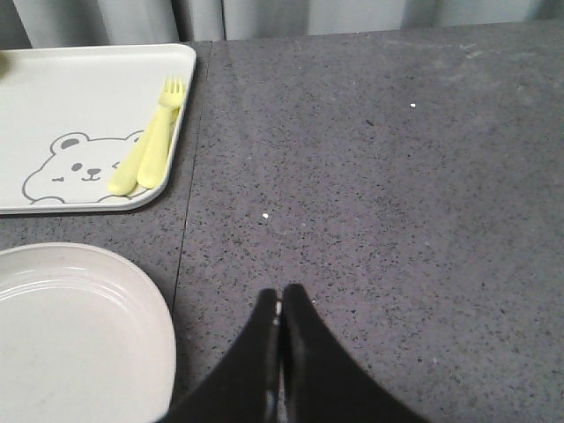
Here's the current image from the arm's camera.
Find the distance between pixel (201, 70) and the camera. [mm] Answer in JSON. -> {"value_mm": 520}
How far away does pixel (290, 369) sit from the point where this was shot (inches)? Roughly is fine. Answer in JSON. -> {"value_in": 3}
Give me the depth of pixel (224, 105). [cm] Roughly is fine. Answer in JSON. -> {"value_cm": 47}
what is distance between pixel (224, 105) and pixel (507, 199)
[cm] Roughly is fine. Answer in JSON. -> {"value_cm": 29}
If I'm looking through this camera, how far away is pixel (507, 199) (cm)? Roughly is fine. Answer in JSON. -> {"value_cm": 36}
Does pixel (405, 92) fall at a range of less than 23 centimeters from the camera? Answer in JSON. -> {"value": false}
